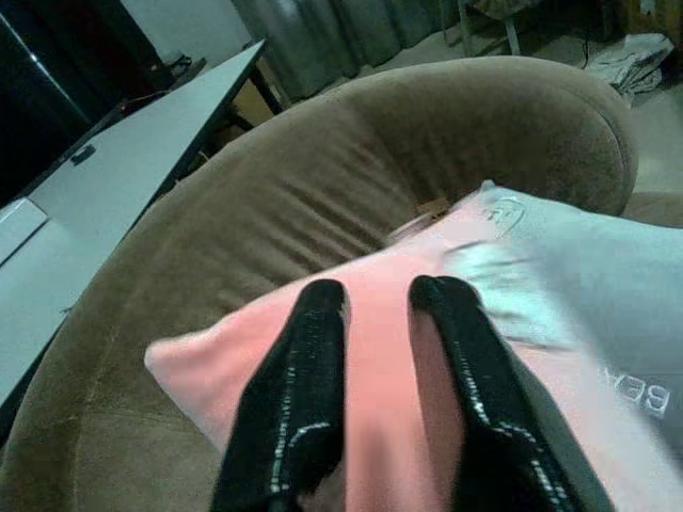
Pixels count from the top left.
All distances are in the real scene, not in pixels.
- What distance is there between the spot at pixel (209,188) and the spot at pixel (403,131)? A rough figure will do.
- 266 mm.
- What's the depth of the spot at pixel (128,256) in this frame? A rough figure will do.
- 495 mm.
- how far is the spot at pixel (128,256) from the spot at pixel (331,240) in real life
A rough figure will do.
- 236 mm.
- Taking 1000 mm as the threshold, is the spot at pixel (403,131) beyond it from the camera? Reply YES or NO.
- NO.
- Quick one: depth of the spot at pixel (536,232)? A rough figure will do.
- 455 mm.
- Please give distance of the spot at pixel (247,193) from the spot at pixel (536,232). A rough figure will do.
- 334 mm.
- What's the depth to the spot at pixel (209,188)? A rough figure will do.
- 542 mm.
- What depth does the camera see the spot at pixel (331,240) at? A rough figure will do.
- 555 mm.
